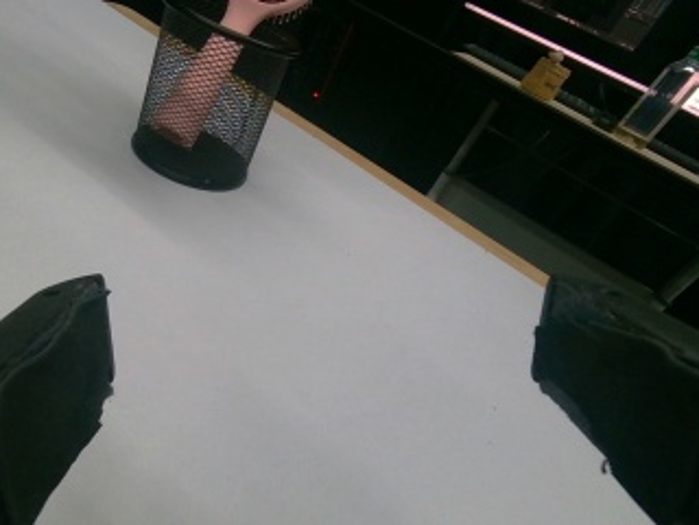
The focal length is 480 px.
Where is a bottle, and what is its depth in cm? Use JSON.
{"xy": [660, 101], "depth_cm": 106.6}
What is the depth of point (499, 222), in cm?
165.2
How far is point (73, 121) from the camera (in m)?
0.317
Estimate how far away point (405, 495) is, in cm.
18.7
